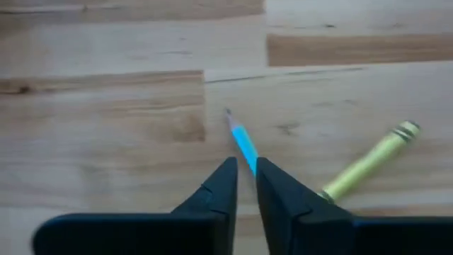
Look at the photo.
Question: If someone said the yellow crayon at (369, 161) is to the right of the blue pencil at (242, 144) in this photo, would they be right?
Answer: yes

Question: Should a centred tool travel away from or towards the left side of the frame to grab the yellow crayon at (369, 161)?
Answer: away from

